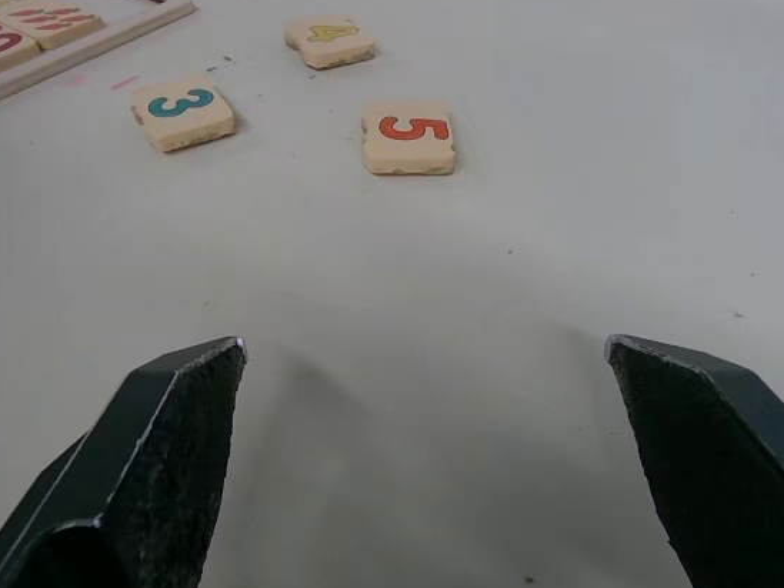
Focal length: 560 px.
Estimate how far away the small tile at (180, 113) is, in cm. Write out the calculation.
Real size ≈ 2.8 cm
Opposite edges: (140, 124), (225, 102)
Size in the image = √((225 − 140)² + (124 − 102)²) = 88 px
Distance = focal length × real size ÷ size in the image = 560 × 2.8 ÷ 88 = 17.8 cm
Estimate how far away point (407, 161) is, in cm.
16.2
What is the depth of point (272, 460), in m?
0.10
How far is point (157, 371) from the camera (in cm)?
7.4
